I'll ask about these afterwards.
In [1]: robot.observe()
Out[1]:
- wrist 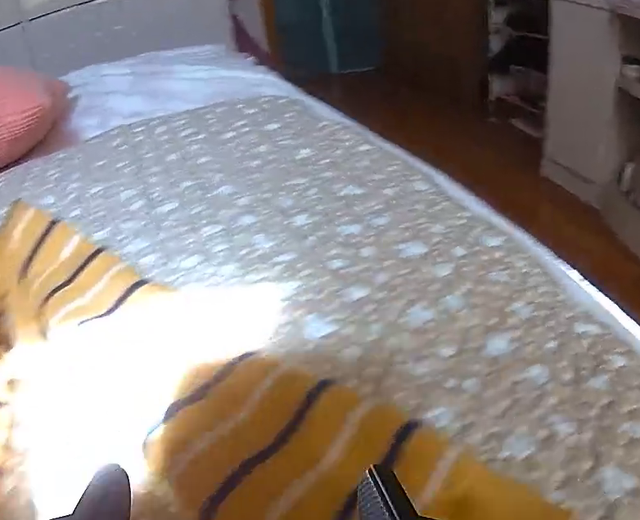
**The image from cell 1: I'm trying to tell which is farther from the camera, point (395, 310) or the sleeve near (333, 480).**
Point (395, 310)

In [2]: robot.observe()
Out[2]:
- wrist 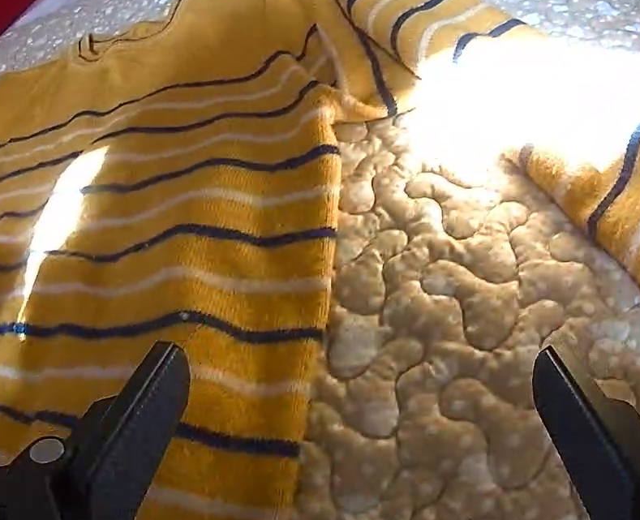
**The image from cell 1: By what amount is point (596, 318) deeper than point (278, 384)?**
About 63 millimeters

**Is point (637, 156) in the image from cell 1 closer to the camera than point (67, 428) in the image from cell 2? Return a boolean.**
False

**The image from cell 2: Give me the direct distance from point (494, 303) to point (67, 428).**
About 157 millimeters

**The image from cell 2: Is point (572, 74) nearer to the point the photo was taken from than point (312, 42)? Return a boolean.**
True

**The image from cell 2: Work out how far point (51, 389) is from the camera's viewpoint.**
About 174 millimeters

